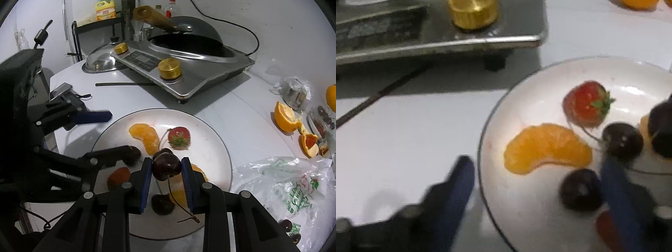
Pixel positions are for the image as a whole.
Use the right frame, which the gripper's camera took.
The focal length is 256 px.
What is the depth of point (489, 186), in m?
0.131
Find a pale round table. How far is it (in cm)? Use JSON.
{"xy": [412, 129], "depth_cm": 20.0}
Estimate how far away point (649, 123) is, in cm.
12.9
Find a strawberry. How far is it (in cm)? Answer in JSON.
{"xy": [588, 102], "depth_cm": 17.4}
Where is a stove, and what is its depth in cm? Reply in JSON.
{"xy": [421, 25], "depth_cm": 19.4}
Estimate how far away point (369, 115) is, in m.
0.212
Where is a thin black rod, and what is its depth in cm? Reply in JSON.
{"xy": [339, 122], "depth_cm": 20.1}
